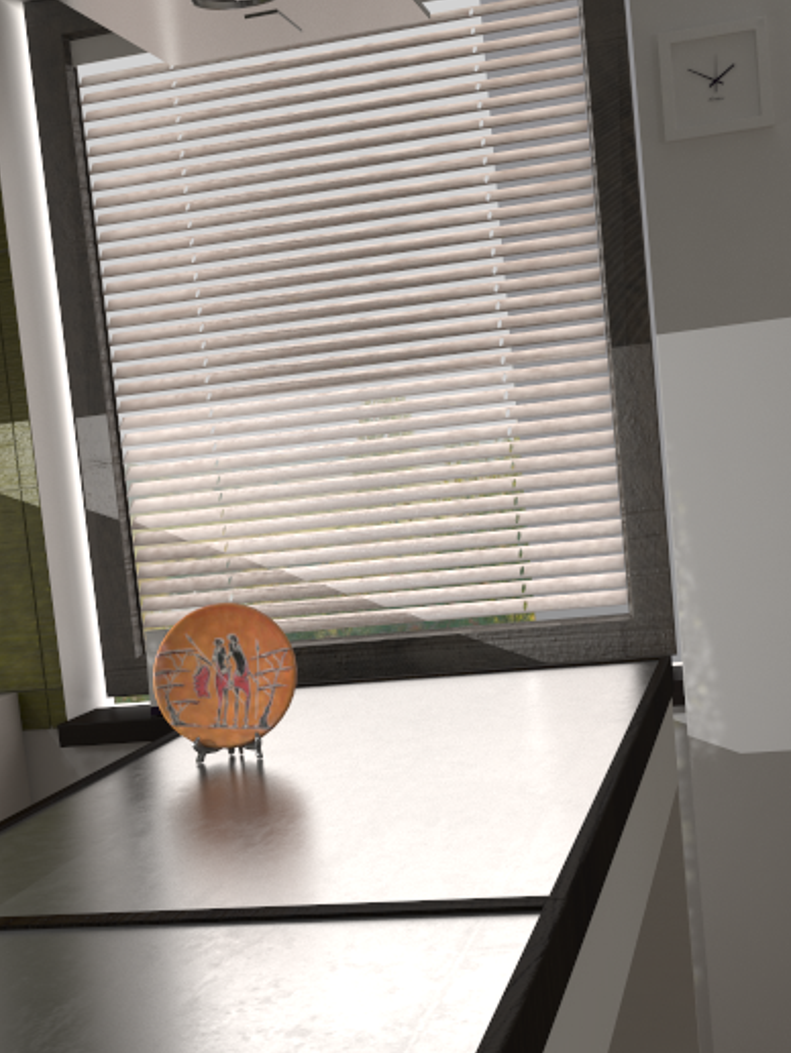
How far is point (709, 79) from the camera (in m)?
3.077
